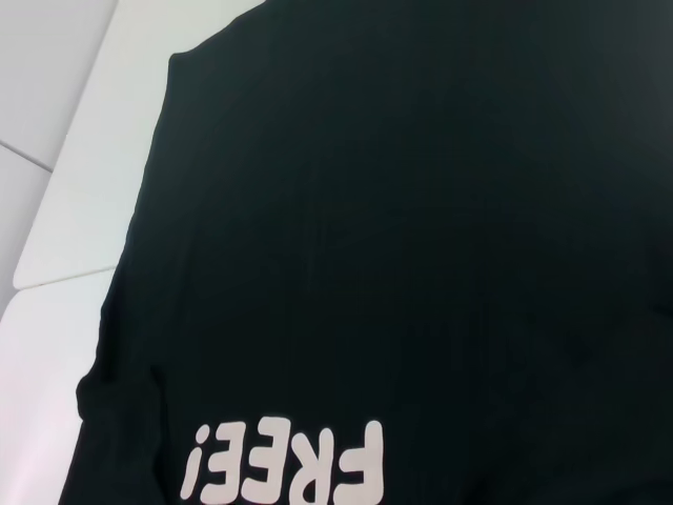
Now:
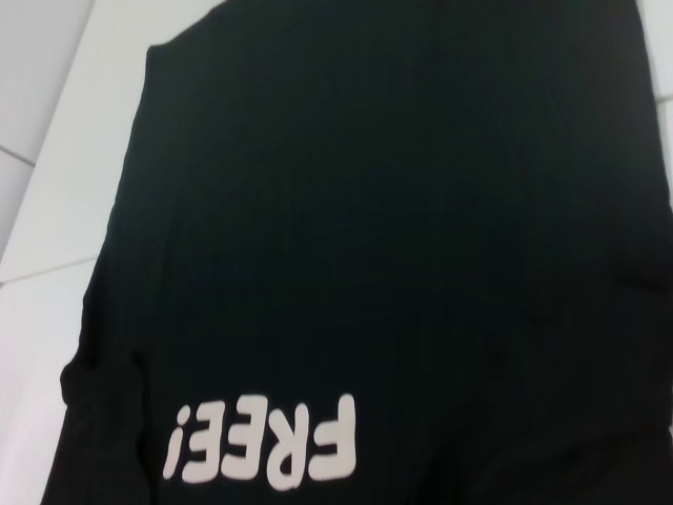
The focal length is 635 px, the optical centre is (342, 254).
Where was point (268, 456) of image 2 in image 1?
[291, 481]
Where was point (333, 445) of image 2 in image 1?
[360, 473]
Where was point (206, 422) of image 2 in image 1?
[226, 442]
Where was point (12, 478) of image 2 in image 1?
[23, 490]
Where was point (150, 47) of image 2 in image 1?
[173, 55]
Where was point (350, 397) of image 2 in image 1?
[378, 423]
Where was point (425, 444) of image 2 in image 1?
[457, 477]
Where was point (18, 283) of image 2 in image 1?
[33, 291]
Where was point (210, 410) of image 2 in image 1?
[231, 431]
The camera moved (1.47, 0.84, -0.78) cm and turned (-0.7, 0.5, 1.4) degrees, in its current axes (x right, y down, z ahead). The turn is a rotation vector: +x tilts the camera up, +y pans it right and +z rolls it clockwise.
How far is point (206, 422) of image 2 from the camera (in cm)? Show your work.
In image 1: (226, 442)
Lens distortion: small
Without the rotation = (226, 442) rotated by (0.7, -0.5, -1.4) degrees = (225, 437)
Disparity in x = 225 - 206 = 19 px
Pixels from centre = 225 - 342 = -117 px
Depth = (focal length * move right - pixels from centre * move ahead) / disparity = (635 * 1.47 - (-117) * (-0.78)) / 19 = (933.45 - 91.26) / 19 = 842.19 / 19 = 44.3 cm
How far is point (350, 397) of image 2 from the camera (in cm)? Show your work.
In image 1: (378, 423)
Lens distortion: small
Without the rotation = (378, 423) rotated by (0.7, -0.5, -1.4) degrees = (376, 414)
Disparity in x = 376 - 350 = 26 px
Pixels from centre = 376 - 342 = 34 px
Depth = (focal length * move right - pixels from centre * move ahead) / disparity = (635 * 1.47 - 34 * (-0.78)) / 26 = (933.45 - (-26.52)) / 26 = 959.97 / 26 = 36.9 cm
